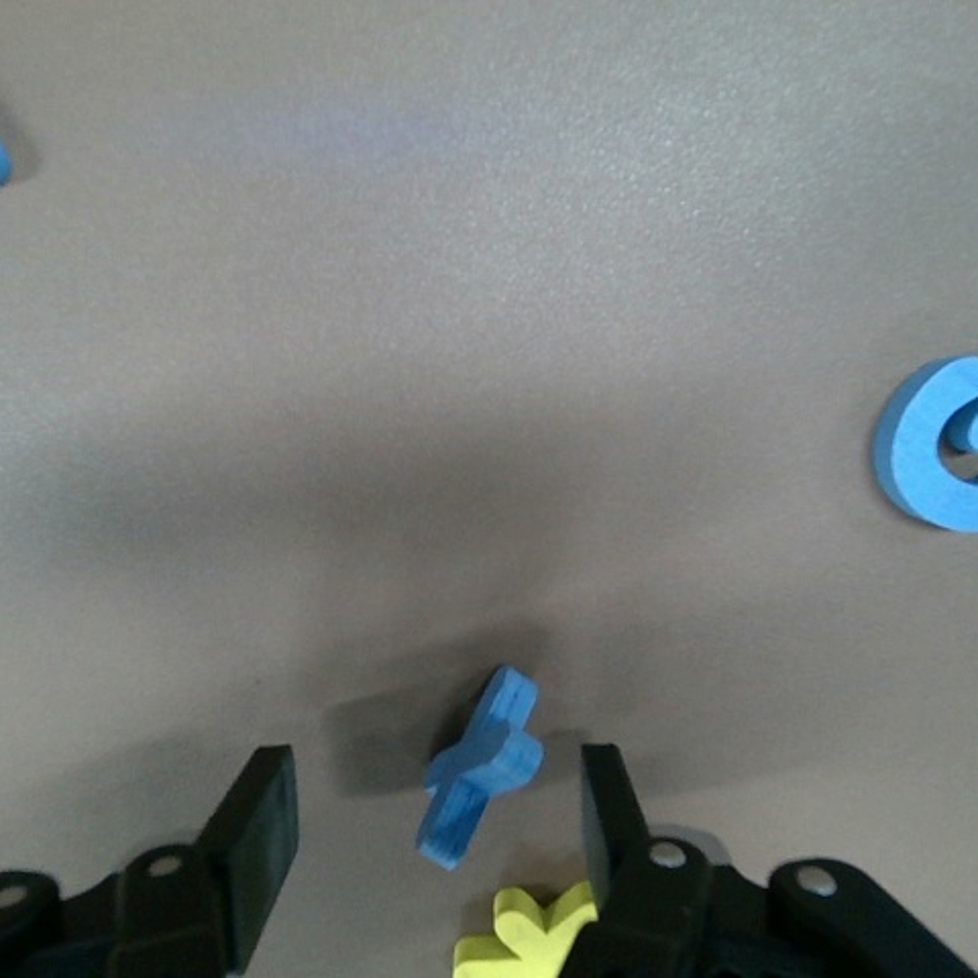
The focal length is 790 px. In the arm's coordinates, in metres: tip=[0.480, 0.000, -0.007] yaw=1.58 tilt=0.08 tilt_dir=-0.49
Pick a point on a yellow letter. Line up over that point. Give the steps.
Yellow letter: pixel (536, 928)
Spot straight below the gripper: (437, 779)
Error right in the image ≈ 0.020 m
Error up in the image ≈ -0.028 m
Image right, in the arm's axes = (cos(yaw), sin(yaw)) = (cos(1.58), sin(1.58)) = (-0.009, 1.000)
Image up, in the arm's axes = (-sin(yaw), cos(yaw)) = (-1.000, -0.009)
Move = error right × image right + error up × image up = 0.020 × (-0.009, 1.000) + (-0.028) × (-1.000, -0.009) = (0.028, 0.020) m
New position = tip + move = (0.480, 0.000) + (0.028, 0.020) = (0.508, 0.020) m
Length of the move = √(0.028² + 0.020²) = 0.034 m
Lined up before moving (within 0.02 m)? 0.034 ≥ 0.02, so no
